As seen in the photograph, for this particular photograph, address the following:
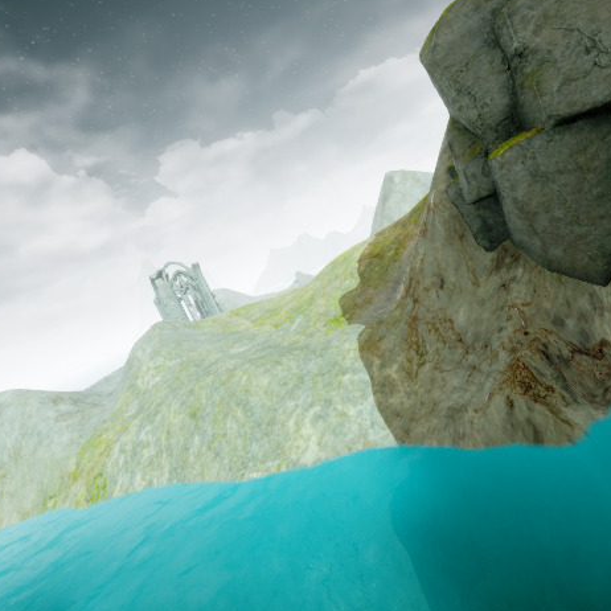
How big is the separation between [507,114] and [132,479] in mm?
25351

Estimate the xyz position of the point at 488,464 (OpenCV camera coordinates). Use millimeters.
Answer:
(5721, 4991, 13258)

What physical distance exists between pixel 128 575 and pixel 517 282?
21.2 meters

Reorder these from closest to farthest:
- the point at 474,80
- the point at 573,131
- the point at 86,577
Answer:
the point at 573,131 < the point at 474,80 < the point at 86,577

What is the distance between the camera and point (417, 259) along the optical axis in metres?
19.3

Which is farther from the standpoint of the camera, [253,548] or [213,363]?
[213,363]

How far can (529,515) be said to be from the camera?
12469 millimetres

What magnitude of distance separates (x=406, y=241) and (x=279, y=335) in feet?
34.7

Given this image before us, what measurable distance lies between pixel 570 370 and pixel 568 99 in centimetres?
804

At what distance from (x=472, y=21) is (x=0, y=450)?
130 ft

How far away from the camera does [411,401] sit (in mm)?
16751

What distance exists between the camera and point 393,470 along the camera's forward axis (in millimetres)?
15640

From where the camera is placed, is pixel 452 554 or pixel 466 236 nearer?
pixel 452 554

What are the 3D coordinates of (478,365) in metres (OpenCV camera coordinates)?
(6.08, 2.13, 14.98)

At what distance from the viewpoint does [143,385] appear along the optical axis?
99.3 feet

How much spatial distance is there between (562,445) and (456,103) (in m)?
11.3

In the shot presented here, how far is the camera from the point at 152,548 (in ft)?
66.5

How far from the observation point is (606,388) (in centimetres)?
1287

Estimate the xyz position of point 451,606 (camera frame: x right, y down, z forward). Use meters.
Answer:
(4.34, 8.95, 12.57)

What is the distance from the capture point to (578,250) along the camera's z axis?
13.4 meters

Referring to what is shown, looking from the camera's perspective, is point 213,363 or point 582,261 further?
point 213,363

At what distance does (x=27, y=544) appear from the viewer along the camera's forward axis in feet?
86.1

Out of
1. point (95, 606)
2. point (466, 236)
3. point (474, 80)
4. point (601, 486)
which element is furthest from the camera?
point (95, 606)
